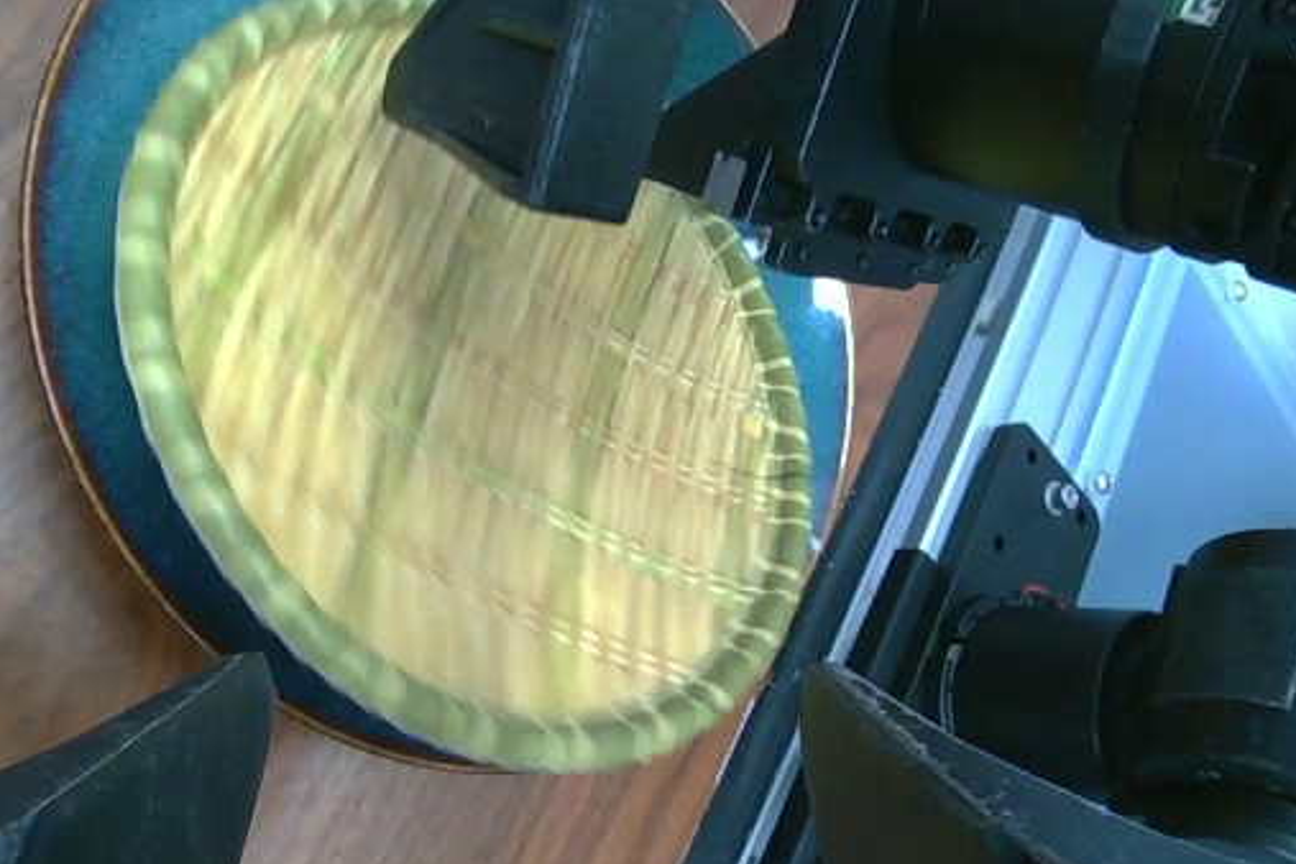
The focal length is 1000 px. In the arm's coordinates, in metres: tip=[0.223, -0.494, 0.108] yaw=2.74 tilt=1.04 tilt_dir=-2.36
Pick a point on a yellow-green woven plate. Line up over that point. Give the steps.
Yellow-green woven plate: pixel (476, 438)
Where the gripper would land: (413, 664)
Offset right in the picture: about 0.028 m
Offset up in the picture: about 0.049 m
Picture right, in the arm's axes = (cos(yaw), sin(yaw)) = (cos(2.74), sin(2.74)) = (-0.920, 0.391)
Picture up, in the arm's axes = (-sin(yaw), cos(yaw)) = (-0.391, -0.920)
Move = offset right * picture right + offset up * picture up = 0.028 * (-0.920, 0.391) + 0.049 * (-0.391, -0.920) = (-0.045, -0.034) m
New position = tip + move = (0.223, -0.494) + (-0.045, -0.034) = (0.178, -0.528) m
Distance to move = sqrt((-0.045)^2 + (-0.034)^2) = 0.056 m
Already lined up (within 0.02 m)? 0.056 >= 0.02, so no
